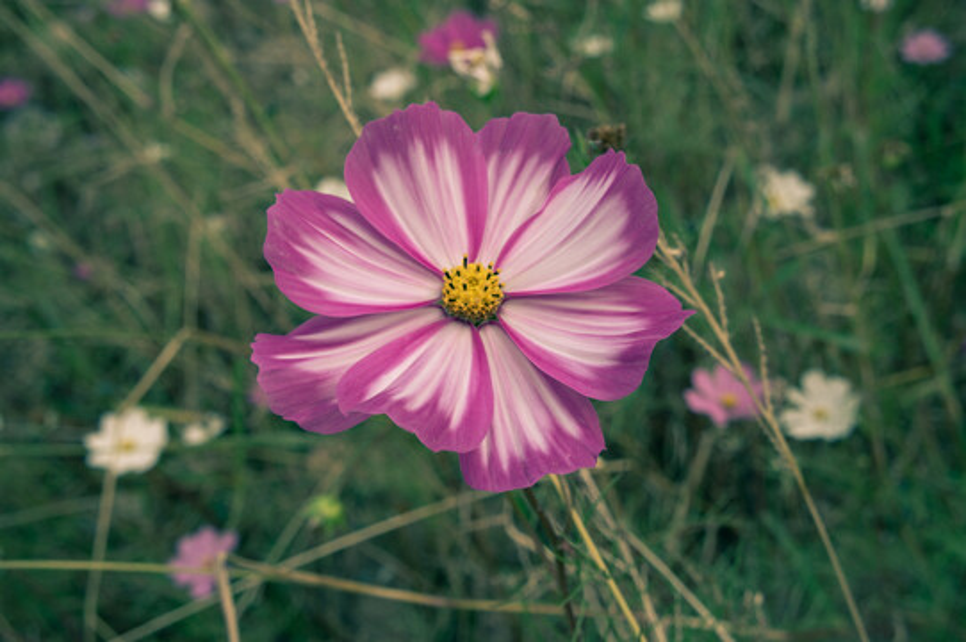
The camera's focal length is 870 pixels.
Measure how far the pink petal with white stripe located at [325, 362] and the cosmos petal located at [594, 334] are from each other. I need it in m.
around 0.05 metres
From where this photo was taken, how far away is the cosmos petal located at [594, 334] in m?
around 0.16 metres
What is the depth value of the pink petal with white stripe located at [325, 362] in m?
around 0.16 metres
